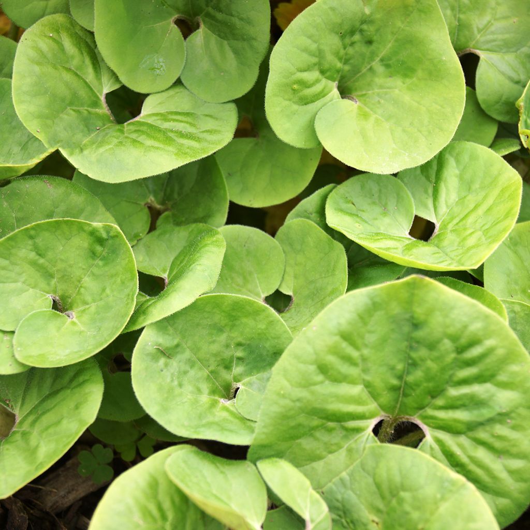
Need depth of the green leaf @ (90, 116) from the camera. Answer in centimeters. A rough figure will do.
Estimated at 42 cm.

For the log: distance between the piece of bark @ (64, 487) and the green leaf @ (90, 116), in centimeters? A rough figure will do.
Straight line: 20 cm.

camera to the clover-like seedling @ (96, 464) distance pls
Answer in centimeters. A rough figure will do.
I'd say 44 cm.

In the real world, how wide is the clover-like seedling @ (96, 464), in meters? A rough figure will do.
My estimate is 0.02 m.

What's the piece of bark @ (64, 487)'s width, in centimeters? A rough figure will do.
2 cm or so.

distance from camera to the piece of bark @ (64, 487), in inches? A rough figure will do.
Somewhere near 17 in.

